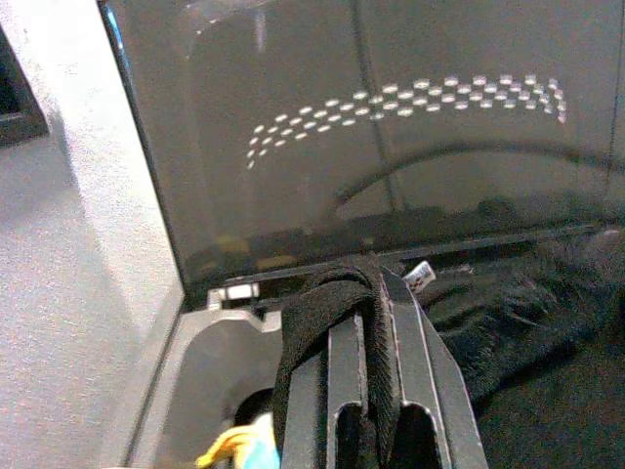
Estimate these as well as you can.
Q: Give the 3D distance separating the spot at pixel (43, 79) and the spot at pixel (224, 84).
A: About 26.1 cm.
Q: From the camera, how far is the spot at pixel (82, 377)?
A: 43.7 cm or so.
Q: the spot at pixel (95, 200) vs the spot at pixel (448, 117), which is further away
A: The spot at pixel (95, 200) is further.
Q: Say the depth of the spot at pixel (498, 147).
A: I'd estimate 32.1 cm.
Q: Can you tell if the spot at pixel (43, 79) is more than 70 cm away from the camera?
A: No.
